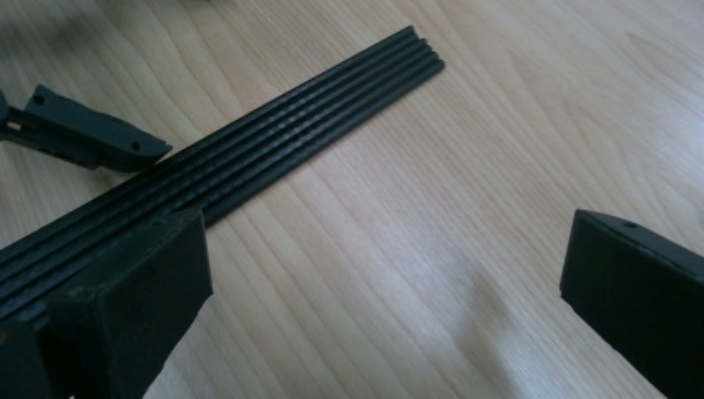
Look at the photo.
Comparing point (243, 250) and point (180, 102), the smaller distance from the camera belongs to point (243, 250).
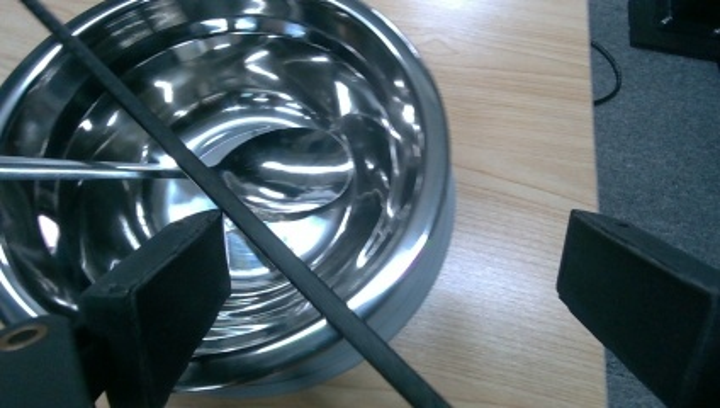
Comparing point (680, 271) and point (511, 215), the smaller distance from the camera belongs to point (680, 271).
